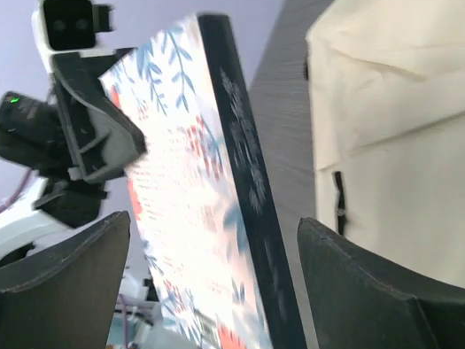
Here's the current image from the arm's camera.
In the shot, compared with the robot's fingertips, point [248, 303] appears lower.
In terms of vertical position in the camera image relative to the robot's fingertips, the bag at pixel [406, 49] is further up.
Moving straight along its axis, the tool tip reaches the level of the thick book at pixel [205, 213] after 1.8 cm.
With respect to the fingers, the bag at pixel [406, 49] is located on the right.
